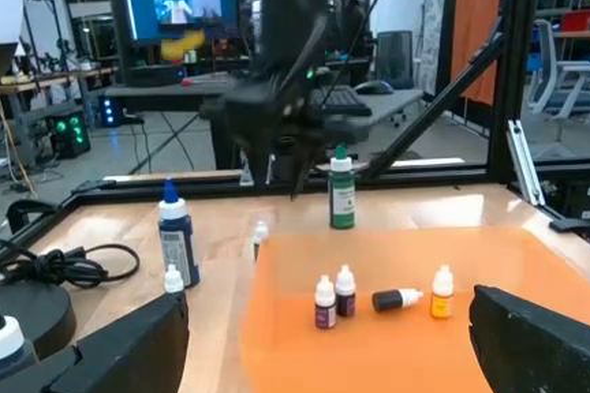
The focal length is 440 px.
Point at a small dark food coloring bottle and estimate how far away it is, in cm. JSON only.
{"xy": [346, 277], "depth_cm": 40.5}
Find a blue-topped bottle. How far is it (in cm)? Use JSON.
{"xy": [176, 224], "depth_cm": 45.2}
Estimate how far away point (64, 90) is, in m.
3.792
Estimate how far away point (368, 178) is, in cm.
74.0
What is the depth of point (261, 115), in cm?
39.7
